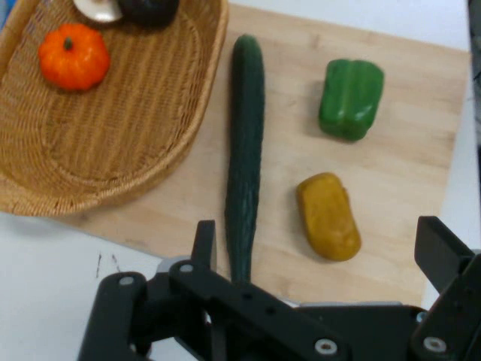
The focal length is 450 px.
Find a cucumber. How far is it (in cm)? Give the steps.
Pixel: (248, 95)
Edges: (230, 157), (260, 159)
Apparent size = √((260 − 230)² + (159 − 157)²) = 30 px
Real size ≈ 3.3 cm
Distance = focal length × real size ÷ apparent size = 450 × 3.3 ÷ 30 = 49.5 cm
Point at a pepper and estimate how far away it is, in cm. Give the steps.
Pixel: (355, 82)
Edges: (344, 139), (357, 60)
Apparent size = √((357 − 344)² + (139 − 60)²) = 80 px
Real size ≈ 8.6 cm
Distance = focal length × real size ÷ apparent size = 450 × 8.6 ÷ 80 = 48.4 cm
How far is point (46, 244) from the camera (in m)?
0.526
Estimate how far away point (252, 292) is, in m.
0.117
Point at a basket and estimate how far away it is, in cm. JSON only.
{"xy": [92, 148], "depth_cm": 55.1}
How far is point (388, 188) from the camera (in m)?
0.508
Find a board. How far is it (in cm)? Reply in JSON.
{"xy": [393, 172], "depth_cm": 51.4}
